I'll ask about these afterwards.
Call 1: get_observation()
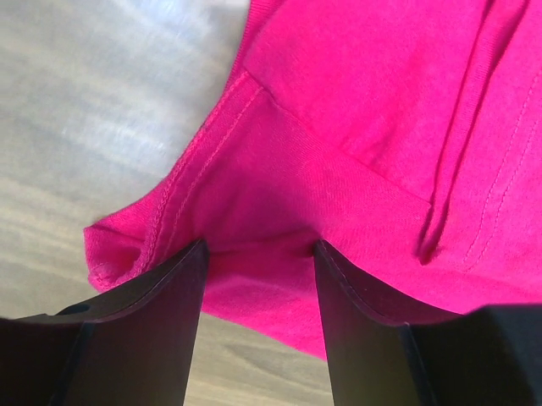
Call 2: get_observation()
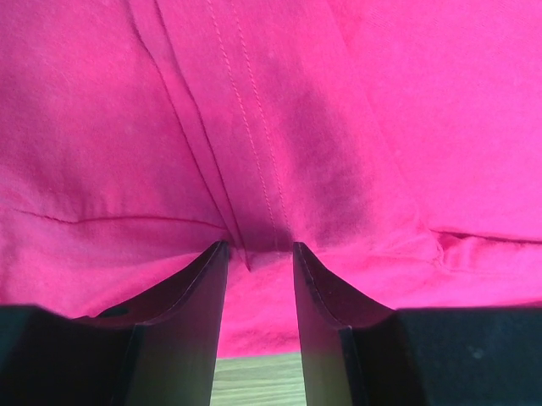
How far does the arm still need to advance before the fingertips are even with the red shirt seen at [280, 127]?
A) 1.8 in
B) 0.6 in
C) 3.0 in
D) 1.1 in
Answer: D)
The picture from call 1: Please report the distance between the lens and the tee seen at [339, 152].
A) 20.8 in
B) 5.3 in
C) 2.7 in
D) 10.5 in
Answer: B)
